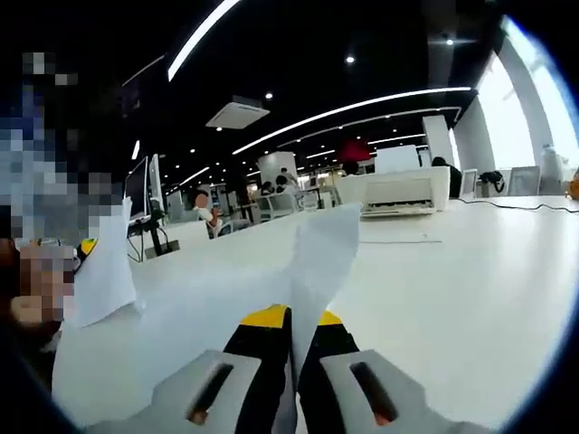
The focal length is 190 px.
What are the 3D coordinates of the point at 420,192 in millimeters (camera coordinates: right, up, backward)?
(440, 93, -532)

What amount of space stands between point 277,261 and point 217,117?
3.433 meters

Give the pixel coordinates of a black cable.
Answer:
[520,206]

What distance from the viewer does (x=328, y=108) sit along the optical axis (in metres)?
3.581

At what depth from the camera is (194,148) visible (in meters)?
4.275

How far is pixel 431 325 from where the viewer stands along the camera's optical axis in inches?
4.23

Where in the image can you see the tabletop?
(469, 290)

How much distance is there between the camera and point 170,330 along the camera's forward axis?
0.511 ft

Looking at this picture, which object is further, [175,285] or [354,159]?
[354,159]

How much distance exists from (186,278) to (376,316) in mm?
323

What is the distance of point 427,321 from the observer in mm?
115

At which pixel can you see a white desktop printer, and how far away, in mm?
(398, 190), 576 mm

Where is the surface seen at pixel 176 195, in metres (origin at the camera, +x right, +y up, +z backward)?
(-2.279, 0.485, -3.352)

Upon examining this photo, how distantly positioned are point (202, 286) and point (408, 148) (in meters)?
0.957

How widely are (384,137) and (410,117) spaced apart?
42.36 inches

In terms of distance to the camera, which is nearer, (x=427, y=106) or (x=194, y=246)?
(x=194, y=246)

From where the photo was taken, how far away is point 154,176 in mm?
2873

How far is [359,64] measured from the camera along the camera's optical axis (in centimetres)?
214.0

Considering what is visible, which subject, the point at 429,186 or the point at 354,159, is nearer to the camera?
the point at 429,186

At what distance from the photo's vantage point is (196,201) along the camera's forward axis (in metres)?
2.630
